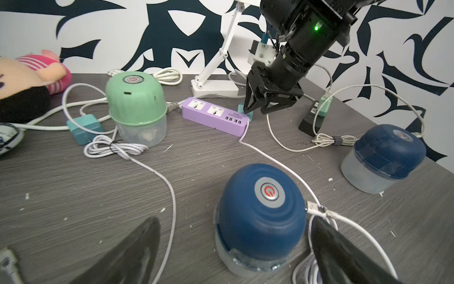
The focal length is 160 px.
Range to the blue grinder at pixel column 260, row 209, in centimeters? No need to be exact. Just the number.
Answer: 14
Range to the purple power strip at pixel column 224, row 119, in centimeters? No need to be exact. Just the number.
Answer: 36
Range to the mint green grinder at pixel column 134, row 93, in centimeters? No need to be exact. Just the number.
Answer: 24
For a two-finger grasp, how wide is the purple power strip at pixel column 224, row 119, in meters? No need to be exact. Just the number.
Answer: 0.05
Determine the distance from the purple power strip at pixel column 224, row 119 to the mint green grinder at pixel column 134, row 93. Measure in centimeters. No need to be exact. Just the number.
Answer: 18
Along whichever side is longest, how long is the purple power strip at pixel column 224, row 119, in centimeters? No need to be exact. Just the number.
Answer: 16
